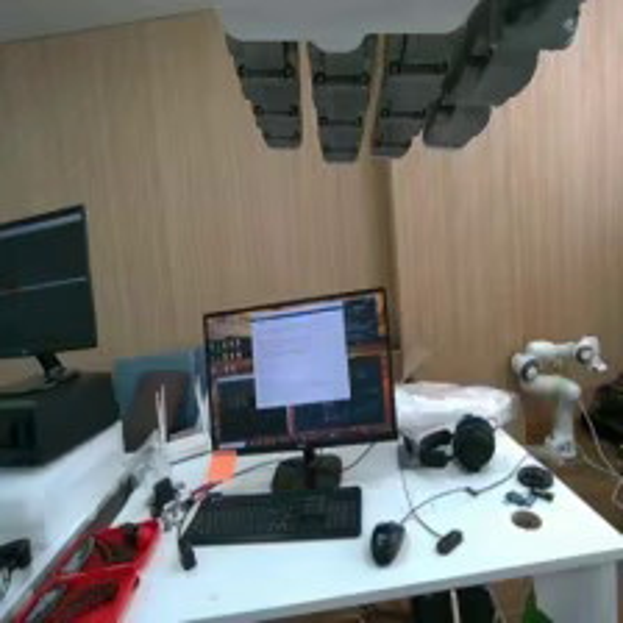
[request] How far away from the viewer does pixel (337, 460) sit, in metres?
[reply] 1.17 m.
[request] Would pixel (340, 198) be farther from the viewpoint than pixel (282, 532)? Return a boolean.
[reply] True
[request] Less than 6.7 m between the lens and pixel (82, 118)? Return a boolean.
[reply] True
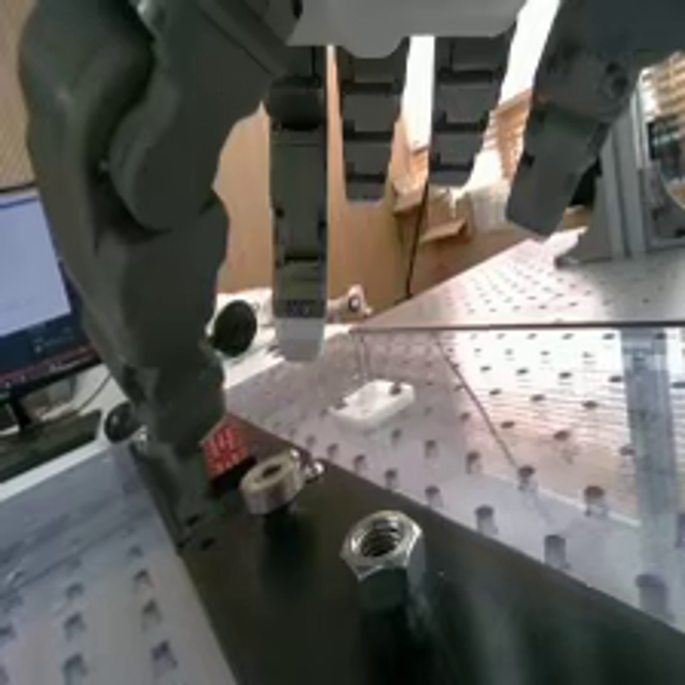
[request] How far away from the viewer does pixel (426, 252) sit, in metres?
[reply] 3.38 m.
[request] Would pixel (417, 99) be farther from the viewpoint than pixel (41, 600)? Return a boolean.
[reply] True
[request] Less than 2 m between the lens and pixel (13, 276)? Return a boolean.
[reply] True
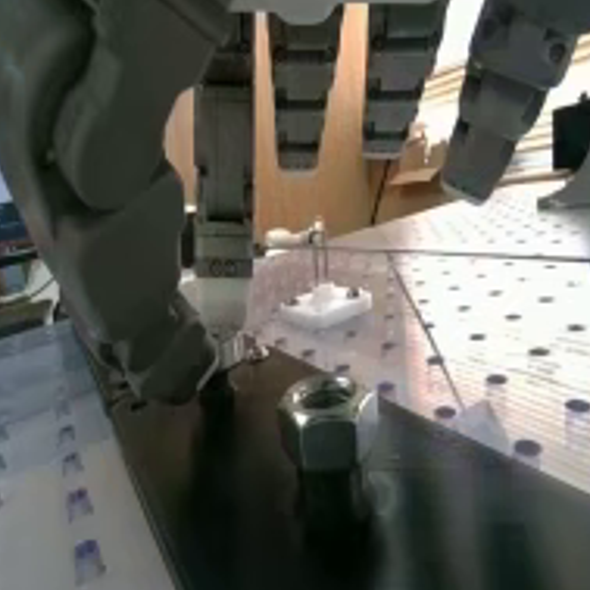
[request] How far away from the viewer does pixel (482, 388) sit, in metres?
[reply] 0.14 m.
[request] Would pixel (273, 385) be farther from the viewpoint than pixel (323, 444)? Return a boolean.
[reply] True
[request] Less than 1.7 m between the lens and pixel (348, 57)? Return a boolean.
[reply] False
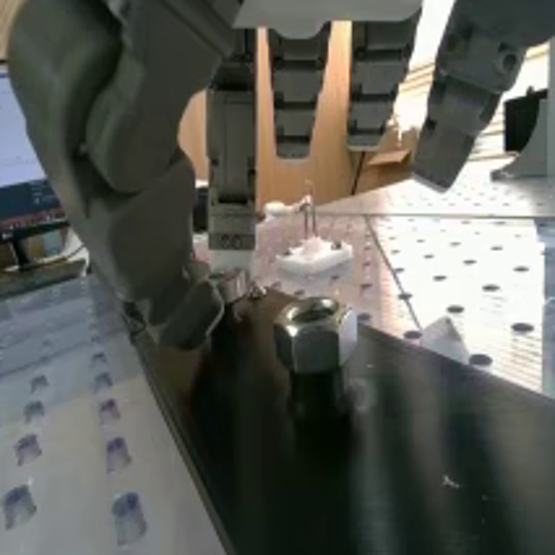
[request] How far away from the viewer does pixel (267, 121) sit, in metres?
[reply] 2.96 m.
[request] Would pixel (123, 454) be farther from the viewpoint than pixel (280, 201)? Return a boolean.
[reply] False
[request] Less than 4.7 m between the lens and pixel (327, 131)? Return a boolean.
[reply] True
